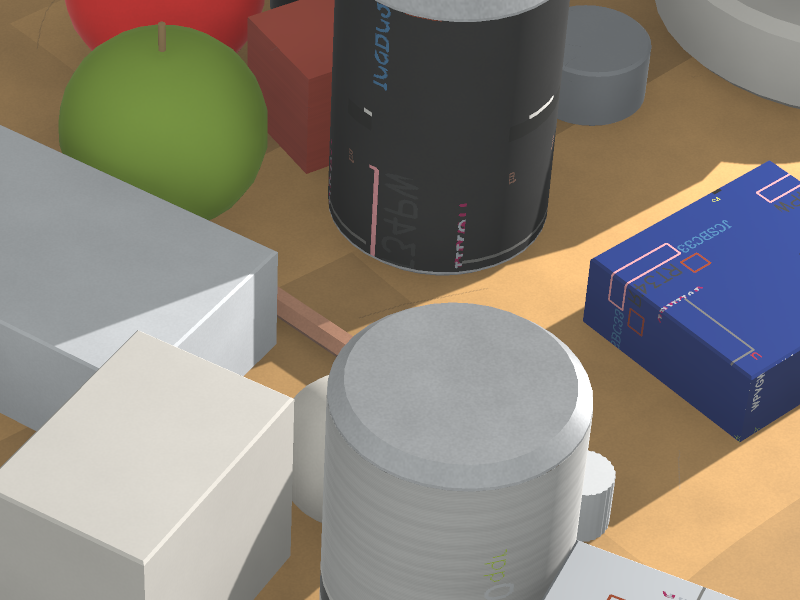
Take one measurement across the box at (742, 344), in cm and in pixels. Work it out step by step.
Actual size: about 7.6 cm
Edge pixels: (671, 215), (782, 415)
Apparent size = sqrt((782 - 671)^2 + (415 - 215)^2) = 229 px
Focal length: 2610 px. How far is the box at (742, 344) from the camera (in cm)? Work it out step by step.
Distance from the camera = focal length * actual size / apparent size = 2610 * 7.6 / 229 = 86.6 cm
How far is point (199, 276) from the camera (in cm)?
79.1
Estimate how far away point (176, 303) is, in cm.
78.2
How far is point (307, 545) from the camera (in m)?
0.765
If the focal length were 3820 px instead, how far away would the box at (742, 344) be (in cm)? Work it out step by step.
Distance from the camera = focal length * actual size / apparent size = 3820 * 7.6 / 229 = 126.8 cm
